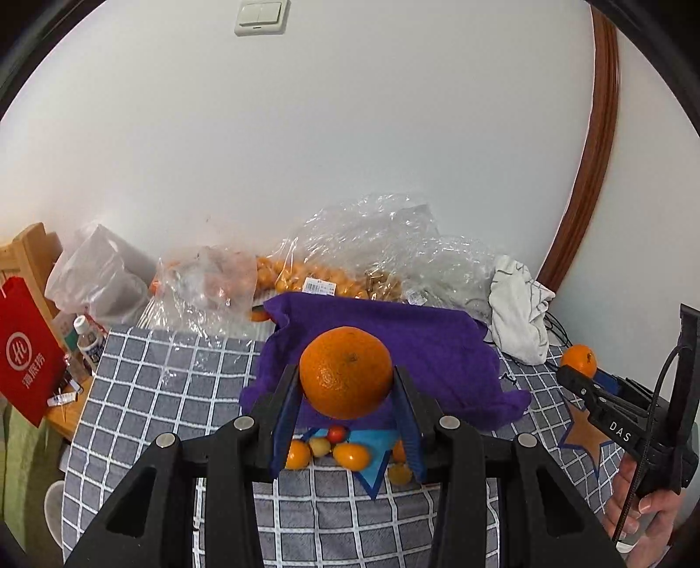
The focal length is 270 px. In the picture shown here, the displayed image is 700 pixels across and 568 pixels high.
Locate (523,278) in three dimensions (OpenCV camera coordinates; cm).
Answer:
(36.5, -5.3, 46.8)

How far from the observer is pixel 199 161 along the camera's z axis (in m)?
0.40

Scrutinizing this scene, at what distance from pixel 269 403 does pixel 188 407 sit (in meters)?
0.28

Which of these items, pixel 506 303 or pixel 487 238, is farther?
pixel 487 238

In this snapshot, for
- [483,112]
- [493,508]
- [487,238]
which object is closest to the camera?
[493,508]

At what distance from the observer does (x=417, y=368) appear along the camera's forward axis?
15.33 inches

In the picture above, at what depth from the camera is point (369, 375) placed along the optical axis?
4.09 inches

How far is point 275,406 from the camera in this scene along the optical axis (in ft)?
0.28

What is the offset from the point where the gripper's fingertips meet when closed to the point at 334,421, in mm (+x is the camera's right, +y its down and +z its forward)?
(-13, 101, 158)

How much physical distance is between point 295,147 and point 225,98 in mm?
167

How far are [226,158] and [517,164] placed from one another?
1.993 ft

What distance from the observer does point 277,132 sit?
39.4 cm

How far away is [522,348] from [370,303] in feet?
0.96

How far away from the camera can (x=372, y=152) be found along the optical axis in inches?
17.16

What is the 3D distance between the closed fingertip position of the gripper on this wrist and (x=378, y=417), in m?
0.19

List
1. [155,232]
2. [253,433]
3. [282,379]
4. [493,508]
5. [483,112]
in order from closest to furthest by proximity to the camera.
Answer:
1. [253,433]
2. [282,379]
3. [493,508]
4. [483,112]
5. [155,232]

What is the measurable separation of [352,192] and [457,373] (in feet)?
1.23

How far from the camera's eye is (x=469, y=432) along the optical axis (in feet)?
0.23

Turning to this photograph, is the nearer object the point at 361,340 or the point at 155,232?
the point at 361,340

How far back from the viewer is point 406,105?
1.247 ft

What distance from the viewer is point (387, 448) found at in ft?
0.95

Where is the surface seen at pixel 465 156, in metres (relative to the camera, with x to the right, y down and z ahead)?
(0.241, -0.298, 0.445)

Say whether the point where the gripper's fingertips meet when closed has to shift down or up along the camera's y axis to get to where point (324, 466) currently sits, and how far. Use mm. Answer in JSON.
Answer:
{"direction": "down", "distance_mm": 147}

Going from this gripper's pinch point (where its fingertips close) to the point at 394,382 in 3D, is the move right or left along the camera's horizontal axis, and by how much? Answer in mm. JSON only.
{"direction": "right", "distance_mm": 20}

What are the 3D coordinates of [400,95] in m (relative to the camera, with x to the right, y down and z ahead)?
(0.096, -0.372, 0.366)
